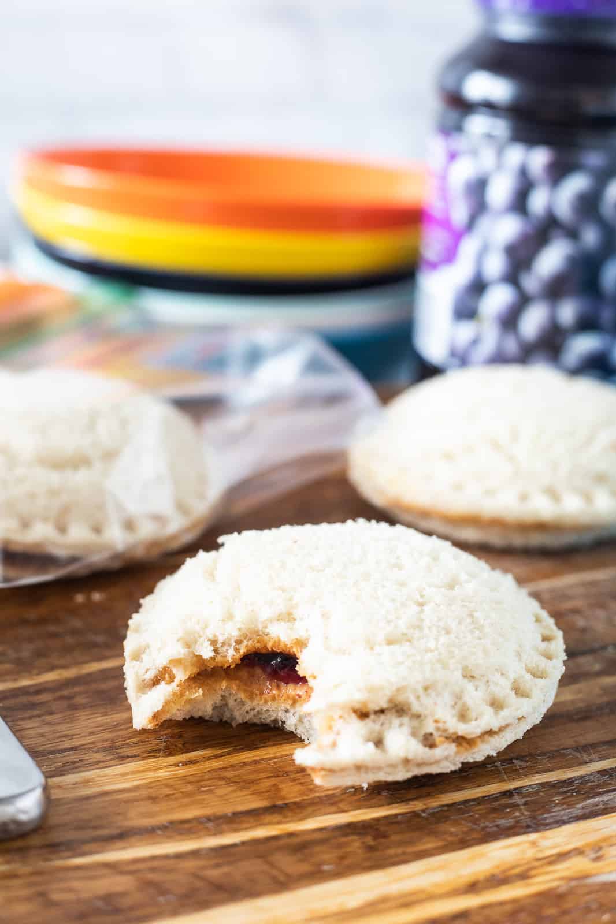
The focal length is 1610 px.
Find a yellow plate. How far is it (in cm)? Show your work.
Location: (212, 243)
Edge pixels: (24, 221), (412, 263)
Size in the image = sqrt((412 - 24)^2 + (263 - 221)^2) = 390 px
Real size ≈ 17.6 cm
Depth = focal length * real size / size in the image = 1610 * 17.6 / 390 = 72.7 cm
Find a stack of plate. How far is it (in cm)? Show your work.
Location: (233, 237)
Edge pixels: (14, 198), (414, 267)
Size in the image = sqrt((414 - 14)^2 + (267 - 198)^2) = 406 px
Real size ≈ 18.5 cm
Depth = focal length * real size / size in the image = 1610 * 18.5 / 406 = 73.4 cm
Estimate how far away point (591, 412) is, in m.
0.623
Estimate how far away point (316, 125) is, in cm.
93.5
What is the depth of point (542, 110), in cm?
65.2
